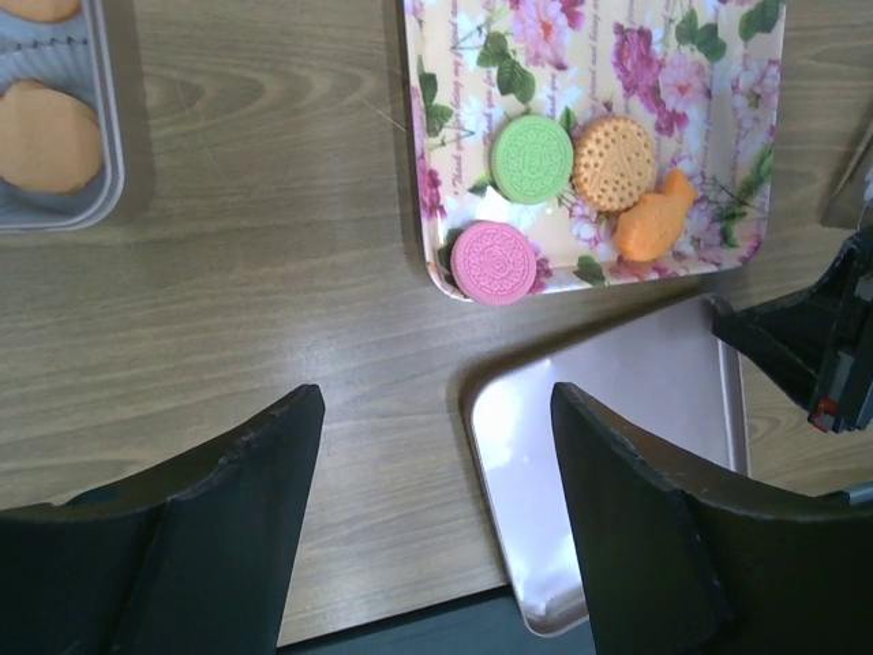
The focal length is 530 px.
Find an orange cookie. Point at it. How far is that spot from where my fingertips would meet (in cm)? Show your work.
Where the fingertips would meet: pixel (434, 395), depth ≈ 14.9 cm
Orange cookie: pixel (617, 167), depth ≈ 28.2 cm
Forward = object depth - fingertip depth = 28.2 - 14.9 = 13.3 cm
Right of the fingertips ≈ 9.5 cm
Down from the fingertips ≈ -10.5 cm
Distance = sqrt(forward^2 + right^2 + down^2) = sqrt(13.3^2 + 9.5^2 + (-10.5)^2) = 19.4 cm
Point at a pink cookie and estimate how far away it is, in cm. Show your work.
Pixel: (493, 255)
Opposite edges: (452, 263), (535, 263)
Apparent size = 535 - 452 = 83 px
True size ≈ 4.5 cm
Depth = focal length * true size / apparent size = 530 * 4.5 / 83 = 28.7 cm
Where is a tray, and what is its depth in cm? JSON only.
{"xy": [686, 67], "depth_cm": 29.3}
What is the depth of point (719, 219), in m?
0.325
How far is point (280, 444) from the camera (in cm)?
11.3
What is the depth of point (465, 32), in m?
0.255
